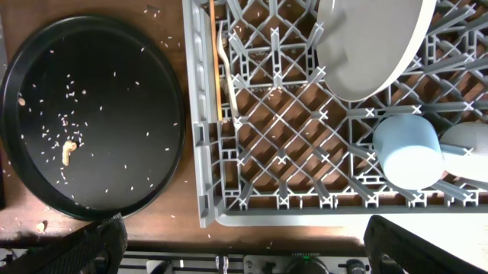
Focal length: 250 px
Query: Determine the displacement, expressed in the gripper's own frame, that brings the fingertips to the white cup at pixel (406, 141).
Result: It's 18.9 centimeters to the right, 5.2 centimeters down and 18.7 centimeters forward.
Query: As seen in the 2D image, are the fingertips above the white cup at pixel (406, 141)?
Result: No.
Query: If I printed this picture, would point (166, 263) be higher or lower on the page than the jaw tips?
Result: In the picture, point (166, 263) appears lower than the jaw tips.
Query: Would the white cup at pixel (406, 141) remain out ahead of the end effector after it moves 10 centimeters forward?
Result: Yes.
